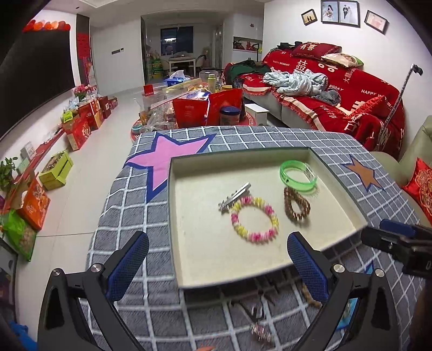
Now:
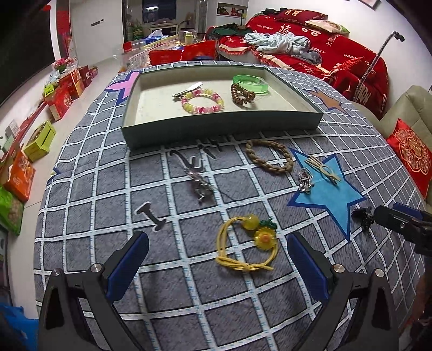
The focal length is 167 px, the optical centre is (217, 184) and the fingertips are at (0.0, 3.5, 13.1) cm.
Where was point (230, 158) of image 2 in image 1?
[287, 302]
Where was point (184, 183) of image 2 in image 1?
[248, 333]
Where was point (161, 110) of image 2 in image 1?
[208, 228]
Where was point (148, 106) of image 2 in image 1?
[189, 218]
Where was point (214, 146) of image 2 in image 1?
[273, 289]
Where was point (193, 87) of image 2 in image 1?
[240, 191]
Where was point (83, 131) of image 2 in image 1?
[111, 236]
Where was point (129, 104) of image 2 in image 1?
[170, 225]
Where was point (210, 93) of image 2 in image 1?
[261, 204]
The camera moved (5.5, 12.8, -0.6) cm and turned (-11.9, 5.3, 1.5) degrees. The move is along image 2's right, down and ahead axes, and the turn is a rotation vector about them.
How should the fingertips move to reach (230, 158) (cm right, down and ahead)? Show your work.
Match in image 1: (287, 302)
Lens distortion: too large to triangulate
Depth: about 18.3 cm
Right of the camera = (x - centre x) * depth / focal length = (230 - 217) * 18.3 / 167 = 1.4 cm
Down from the camera = (y - centre y) * depth / focal length = (158 - 184) * 18.3 / 167 = -2.8 cm
From the fingertips = (right, down, depth) - fingertips = (1.4, -2.8, 18.3) - (0.0, 3.5, 13.1) = (1.4, -6.3, 5.2) cm
Is that point where the fingertips would close? no
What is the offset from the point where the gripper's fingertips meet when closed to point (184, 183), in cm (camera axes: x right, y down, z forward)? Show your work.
Match in image 1: (248, 333)
Lens distortion: too large to triangulate
Depth: about 15.9 cm
Right of the camera = (x - centre x) * depth / focal length = (184 - 217) * 15.9 / 167 = -3.1 cm
Down from the camera = (y - centre y) * depth / focal length = (183 - 184) * 15.9 / 167 = -0.1 cm
From the fingertips = (right, down, depth) - fingertips = (-3.1, -0.1, 15.9) - (0.0, 3.5, 13.1) = (-3.1, -3.6, 2.8) cm
Is that point where the fingertips would close? no
